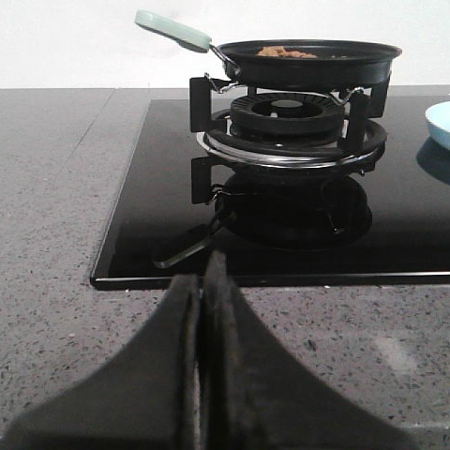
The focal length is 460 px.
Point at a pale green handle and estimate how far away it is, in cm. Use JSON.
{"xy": [193, 39], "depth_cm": 37.4}
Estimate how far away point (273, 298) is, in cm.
23.6
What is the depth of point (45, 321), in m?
0.223
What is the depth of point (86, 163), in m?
0.417
